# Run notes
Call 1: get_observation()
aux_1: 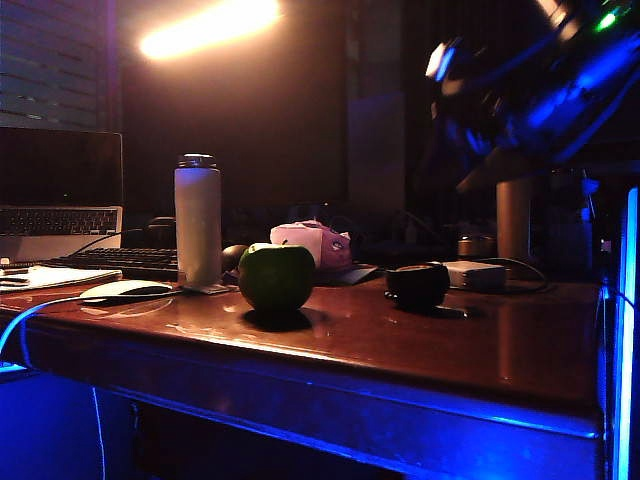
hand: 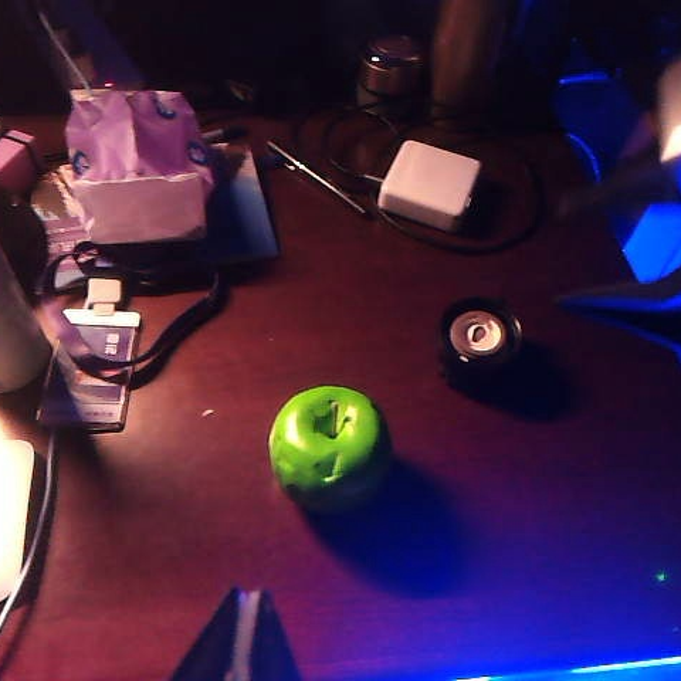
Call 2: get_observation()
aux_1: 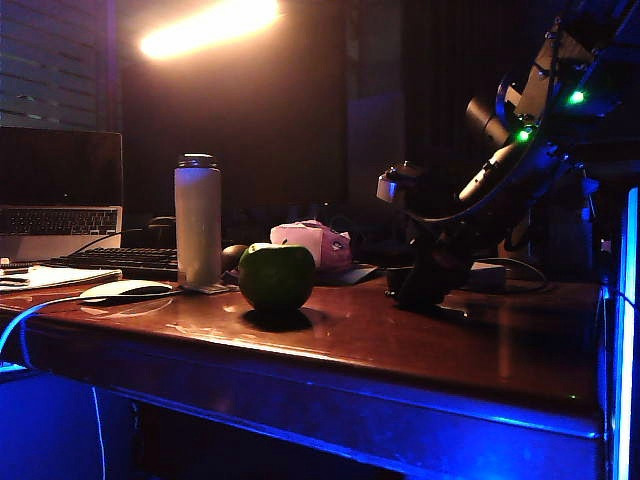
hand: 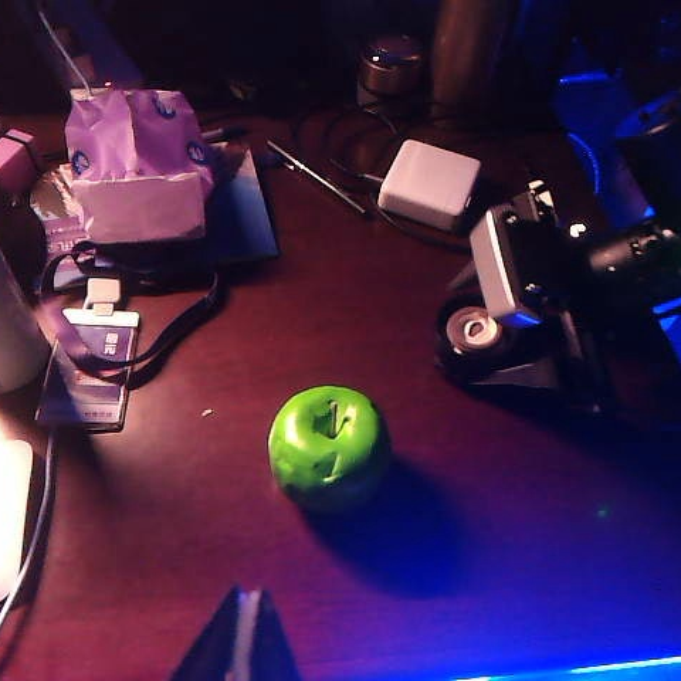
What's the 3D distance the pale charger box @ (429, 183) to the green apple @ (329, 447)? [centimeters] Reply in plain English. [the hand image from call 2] About 30.6 centimeters apart.
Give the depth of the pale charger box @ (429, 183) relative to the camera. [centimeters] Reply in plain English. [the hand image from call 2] Approximately 59.4 centimeters.
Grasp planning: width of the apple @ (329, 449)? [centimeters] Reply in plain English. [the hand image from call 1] 7.8 centimeters
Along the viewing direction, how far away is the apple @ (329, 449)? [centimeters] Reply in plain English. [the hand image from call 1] I'd estimate 39.5 centimeters.
